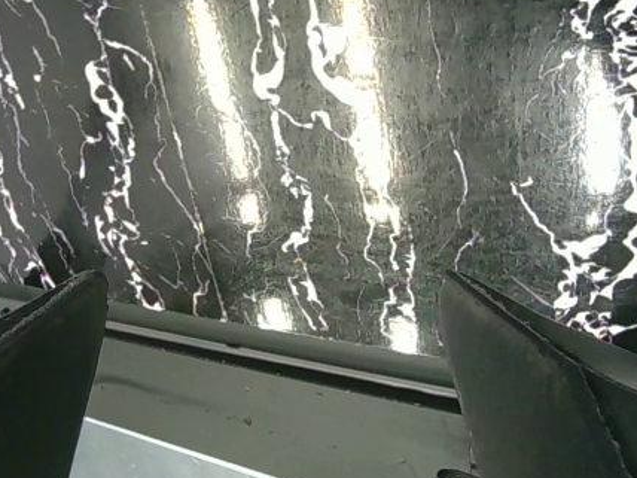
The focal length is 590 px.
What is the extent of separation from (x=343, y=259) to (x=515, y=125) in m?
0.133

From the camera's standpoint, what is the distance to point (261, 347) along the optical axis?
443 mm

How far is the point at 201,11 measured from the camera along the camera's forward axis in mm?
315

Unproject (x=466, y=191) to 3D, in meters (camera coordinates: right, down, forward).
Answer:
(0.076, -0.025, 0.305)

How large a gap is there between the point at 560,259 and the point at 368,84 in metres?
0.132

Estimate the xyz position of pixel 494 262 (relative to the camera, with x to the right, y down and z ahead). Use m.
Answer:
(0.094, 0.012, 0.320)

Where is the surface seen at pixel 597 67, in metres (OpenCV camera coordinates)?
(0.118, -0.073, 0.252)

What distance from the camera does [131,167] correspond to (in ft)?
1.317

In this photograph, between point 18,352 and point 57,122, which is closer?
point 18,352

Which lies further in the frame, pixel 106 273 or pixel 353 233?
pixel 106 273

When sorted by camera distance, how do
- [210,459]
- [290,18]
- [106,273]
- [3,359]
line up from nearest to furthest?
[3,359] < [290,18] < [106,273] < [210,459]

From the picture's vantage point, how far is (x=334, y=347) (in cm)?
40.8

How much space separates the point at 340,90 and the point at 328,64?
1.5cm

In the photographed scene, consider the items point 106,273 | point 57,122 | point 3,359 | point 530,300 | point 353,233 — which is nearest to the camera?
point 3,359

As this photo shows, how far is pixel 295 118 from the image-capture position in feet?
1.067

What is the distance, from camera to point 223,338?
1.493 ft

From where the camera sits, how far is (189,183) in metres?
0.385

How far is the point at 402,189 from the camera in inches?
12.61

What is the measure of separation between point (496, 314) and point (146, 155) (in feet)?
1.050

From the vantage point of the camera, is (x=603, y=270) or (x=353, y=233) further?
(x=353, y=233)

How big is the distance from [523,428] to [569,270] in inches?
8.69

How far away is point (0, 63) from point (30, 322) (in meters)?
0.379

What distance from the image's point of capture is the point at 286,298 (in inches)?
15.81
